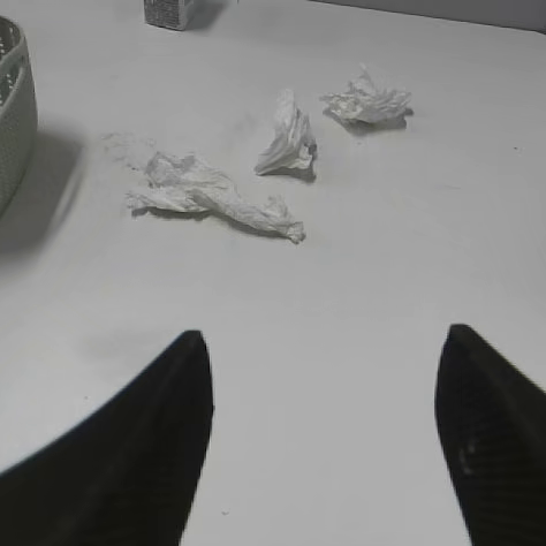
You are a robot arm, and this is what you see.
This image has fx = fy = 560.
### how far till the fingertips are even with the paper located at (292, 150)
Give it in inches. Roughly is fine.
13

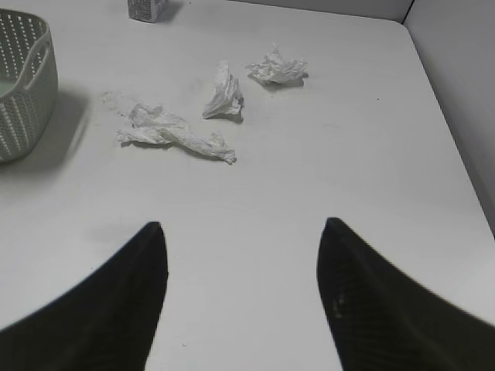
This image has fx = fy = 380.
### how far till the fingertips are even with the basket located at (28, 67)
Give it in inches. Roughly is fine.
10

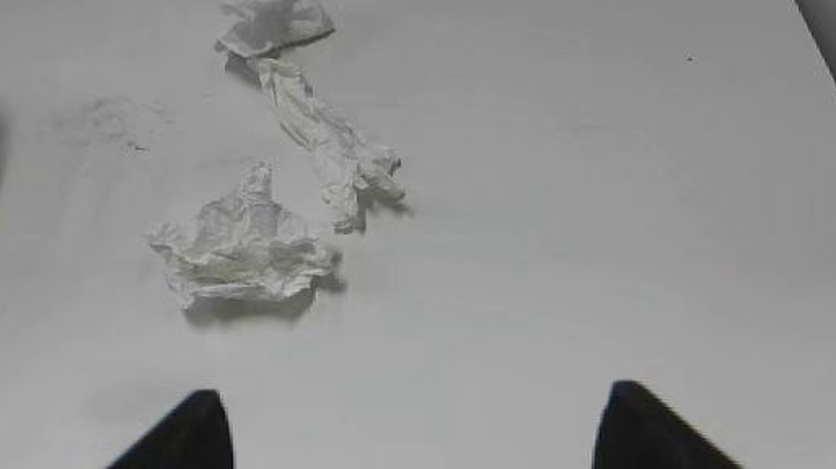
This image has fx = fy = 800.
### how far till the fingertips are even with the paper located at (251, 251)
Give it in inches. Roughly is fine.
10

